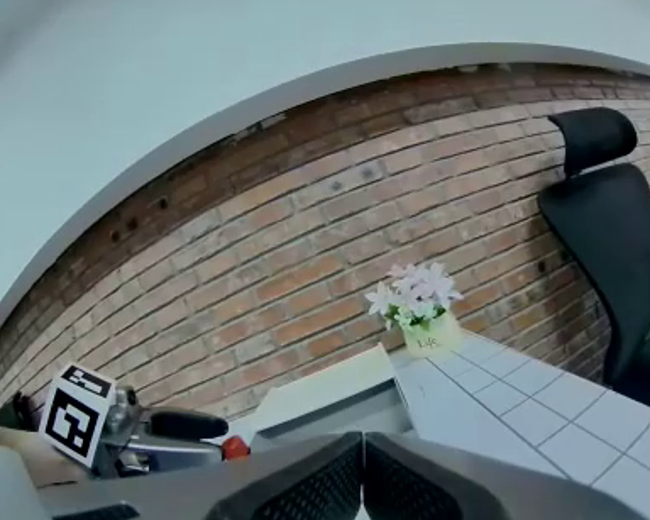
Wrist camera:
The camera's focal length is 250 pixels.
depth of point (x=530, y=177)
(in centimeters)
Roughly 61.4cm
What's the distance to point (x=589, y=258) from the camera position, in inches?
Roughly 17.6in
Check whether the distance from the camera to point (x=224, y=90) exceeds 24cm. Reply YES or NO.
YES
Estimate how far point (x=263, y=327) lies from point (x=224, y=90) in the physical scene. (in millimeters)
Roughly 567mm
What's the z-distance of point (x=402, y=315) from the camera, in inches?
Roughly 17.7in
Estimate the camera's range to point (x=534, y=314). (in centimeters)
Roughly 57.7cm
